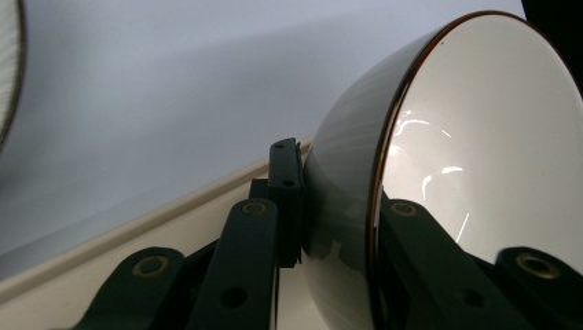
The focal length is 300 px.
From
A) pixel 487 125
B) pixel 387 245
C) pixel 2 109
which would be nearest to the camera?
pixel 387 245

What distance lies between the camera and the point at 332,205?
0.243 feet

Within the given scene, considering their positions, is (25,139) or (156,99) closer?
(25,139)

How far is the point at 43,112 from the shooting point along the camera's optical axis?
101 millimetres

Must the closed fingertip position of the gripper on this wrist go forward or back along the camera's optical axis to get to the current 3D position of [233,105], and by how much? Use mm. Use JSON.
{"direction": "forward", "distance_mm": 20}

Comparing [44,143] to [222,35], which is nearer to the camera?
[44,143]

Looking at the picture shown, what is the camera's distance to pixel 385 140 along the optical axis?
6.5 cm

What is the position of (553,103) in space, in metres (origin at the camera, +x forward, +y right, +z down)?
(0.113, 0.100, -0.023)

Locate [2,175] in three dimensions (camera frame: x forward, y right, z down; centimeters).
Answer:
(9.5, -9.3, 0.3)

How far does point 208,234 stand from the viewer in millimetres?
122

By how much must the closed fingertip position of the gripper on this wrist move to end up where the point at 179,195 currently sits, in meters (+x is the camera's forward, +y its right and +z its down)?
(0.007, -0.055, 0.005)

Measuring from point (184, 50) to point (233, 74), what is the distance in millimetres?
22

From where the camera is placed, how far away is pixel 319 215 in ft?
0.256

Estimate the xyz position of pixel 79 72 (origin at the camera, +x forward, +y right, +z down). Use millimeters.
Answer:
(106, -76, -33)

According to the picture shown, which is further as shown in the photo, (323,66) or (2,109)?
(323,66)

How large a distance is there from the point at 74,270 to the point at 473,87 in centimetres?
16.0

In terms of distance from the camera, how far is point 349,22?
170 mm

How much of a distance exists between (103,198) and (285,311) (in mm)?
91

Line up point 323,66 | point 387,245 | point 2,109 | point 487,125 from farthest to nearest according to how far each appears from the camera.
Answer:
1. point 323,66
2. point 487,125
3. point 2,109
4. point 387,245

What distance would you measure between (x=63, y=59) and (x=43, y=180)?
0.043m

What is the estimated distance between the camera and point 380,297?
62mm

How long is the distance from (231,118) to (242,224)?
0.079m

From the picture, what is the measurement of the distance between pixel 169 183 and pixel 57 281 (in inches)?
1.85

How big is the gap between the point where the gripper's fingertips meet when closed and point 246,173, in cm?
2.9

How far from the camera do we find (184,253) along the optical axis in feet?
0.385

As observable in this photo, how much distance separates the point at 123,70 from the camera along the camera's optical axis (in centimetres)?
11.3

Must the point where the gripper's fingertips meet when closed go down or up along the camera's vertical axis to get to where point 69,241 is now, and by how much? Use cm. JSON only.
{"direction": "down", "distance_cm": 1.9}
